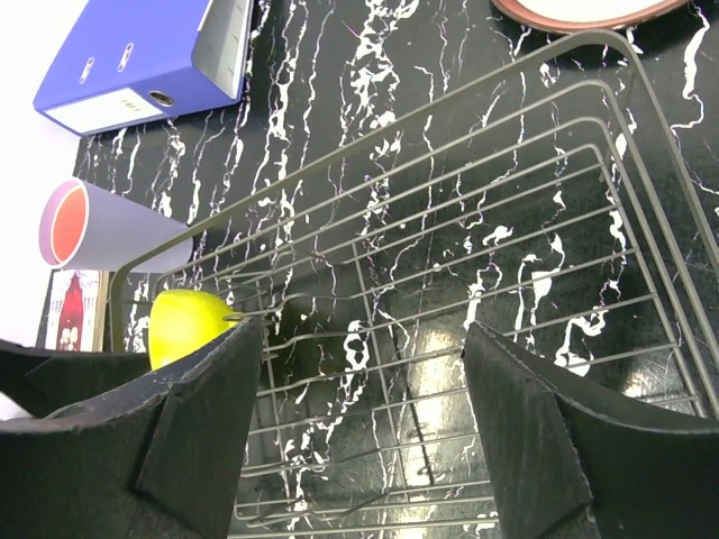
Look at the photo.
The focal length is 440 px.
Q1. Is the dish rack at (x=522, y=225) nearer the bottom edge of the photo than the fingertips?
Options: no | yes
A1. no

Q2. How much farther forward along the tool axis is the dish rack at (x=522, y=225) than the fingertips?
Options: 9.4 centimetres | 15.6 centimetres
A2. 15.6 centimetres

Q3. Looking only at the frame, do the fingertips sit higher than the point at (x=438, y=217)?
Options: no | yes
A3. no

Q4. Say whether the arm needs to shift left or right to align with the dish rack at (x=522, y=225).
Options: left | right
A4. right

